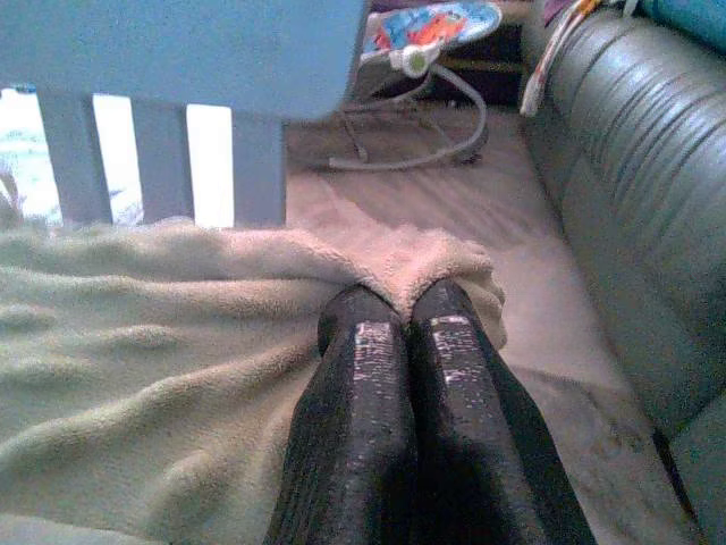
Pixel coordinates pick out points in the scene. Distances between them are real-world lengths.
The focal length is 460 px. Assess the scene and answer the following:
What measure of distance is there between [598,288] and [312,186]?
0.681 meters

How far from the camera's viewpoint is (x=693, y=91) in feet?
1.804

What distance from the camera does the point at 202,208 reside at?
0.418 m

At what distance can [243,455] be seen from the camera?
0.088 meters

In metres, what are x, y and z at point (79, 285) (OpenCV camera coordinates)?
(-0.077, 0.004, 0.124)

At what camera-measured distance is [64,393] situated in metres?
0.103

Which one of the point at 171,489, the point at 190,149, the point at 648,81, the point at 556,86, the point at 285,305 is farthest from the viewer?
the point at 556,86

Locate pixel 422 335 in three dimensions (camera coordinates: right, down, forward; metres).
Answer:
(0.009, 0.011, 0.074)

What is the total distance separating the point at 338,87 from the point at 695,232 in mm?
392

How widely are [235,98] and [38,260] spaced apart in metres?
0.257

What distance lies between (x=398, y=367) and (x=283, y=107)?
32.4 centimetres

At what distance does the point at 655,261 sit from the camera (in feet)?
1.793

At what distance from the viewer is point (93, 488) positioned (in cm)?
8.7

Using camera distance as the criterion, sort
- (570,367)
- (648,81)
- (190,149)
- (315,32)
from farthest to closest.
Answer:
(570,367) > (648,81) > (190,149) > (315,32)

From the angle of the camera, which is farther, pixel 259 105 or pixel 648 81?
pixel 648 81

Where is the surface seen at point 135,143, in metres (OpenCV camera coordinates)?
(-0.192, -0.105, 0.385)

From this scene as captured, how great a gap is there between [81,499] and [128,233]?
0.073 metres

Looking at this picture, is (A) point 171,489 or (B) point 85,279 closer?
(A) point 171,489

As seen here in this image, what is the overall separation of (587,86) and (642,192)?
313mm

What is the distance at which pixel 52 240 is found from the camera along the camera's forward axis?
0.450 ft

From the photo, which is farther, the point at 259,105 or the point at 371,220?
the point at 371,220

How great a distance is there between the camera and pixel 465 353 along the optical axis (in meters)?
0.067

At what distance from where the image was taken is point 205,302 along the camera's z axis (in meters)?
0.115
